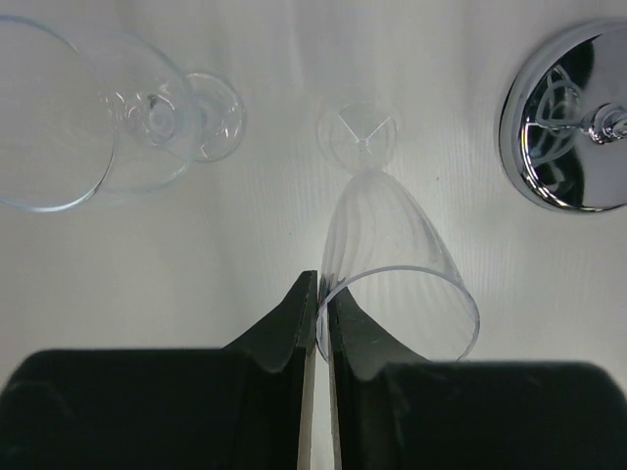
Depth estimate for the spot at pixel (x=362, y=315), please. -> 0.101 m.
What's the straight distance from the spot at pixel (x=605, y=55) over to the spot at pixel (x=417, y=190)? -> 0.163 m.
Find which of the spot at pixel (x=66, y=318) and the spot at pixel (x=605, y=55) lies farther from the camera. -> The spot at pixel (x=66, y=318).
How do the spot at pixel (x=433, y=87) and the spot at pixel (x=591, y=302) compare, which is closer to the camera? -> The spot at pixel (x=433, y=87).
